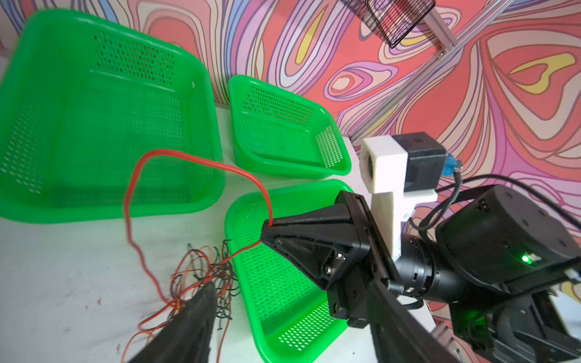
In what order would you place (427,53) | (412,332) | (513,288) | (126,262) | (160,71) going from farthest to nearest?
(427,53) → (160,71) → (126,262) → (513,288) → (412,332)

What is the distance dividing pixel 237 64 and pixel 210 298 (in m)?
0.569

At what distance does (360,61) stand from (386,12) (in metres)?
0.132

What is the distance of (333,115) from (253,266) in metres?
0.628

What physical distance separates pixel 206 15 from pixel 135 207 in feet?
1.303

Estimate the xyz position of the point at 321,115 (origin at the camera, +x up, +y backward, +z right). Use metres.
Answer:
(0.206, -0.714, 0.102)

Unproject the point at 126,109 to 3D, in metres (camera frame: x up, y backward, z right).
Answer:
(0.133, -0.422, -0.345)

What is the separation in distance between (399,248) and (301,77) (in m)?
0.589

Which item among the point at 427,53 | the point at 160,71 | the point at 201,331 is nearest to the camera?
the point at 201,331

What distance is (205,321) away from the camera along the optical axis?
0.086m

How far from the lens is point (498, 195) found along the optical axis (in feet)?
0.510

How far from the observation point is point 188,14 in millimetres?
421

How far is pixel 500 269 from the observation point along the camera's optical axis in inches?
6.09

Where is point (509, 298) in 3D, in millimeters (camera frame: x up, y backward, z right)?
(-95, -172, 184)

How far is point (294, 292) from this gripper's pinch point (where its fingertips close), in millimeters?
385

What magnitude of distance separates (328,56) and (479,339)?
2.087ft

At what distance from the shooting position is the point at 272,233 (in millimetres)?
175

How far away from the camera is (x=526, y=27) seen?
1.813 feet

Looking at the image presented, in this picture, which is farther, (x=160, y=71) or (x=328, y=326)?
(x=160, y=71)

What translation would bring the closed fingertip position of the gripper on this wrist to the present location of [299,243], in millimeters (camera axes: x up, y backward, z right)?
(-7, -99, 8)

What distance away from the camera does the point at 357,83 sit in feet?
2.365

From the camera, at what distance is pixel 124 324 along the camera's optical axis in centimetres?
28.3

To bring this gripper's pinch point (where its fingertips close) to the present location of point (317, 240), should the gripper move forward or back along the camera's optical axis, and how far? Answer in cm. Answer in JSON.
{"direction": "forward", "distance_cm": 7.6}

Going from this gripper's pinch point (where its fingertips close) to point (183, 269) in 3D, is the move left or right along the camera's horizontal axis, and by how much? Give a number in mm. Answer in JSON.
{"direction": "left", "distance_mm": 187}

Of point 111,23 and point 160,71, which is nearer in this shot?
point 111,23

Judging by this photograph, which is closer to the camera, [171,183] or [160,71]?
[171,183]

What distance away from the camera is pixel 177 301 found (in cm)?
32.5
